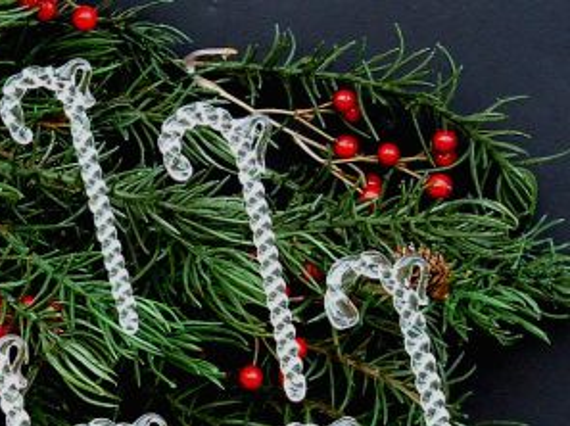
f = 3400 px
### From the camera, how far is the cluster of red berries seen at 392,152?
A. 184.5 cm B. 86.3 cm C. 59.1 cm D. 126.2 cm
D. 126.2 cm

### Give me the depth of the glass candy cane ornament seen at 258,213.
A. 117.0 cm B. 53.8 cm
A. 117.0 cm

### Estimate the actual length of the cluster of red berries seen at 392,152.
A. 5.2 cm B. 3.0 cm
A. 5.2 cm

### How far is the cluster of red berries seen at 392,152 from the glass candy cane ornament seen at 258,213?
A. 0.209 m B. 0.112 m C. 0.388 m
B. 0.112 m

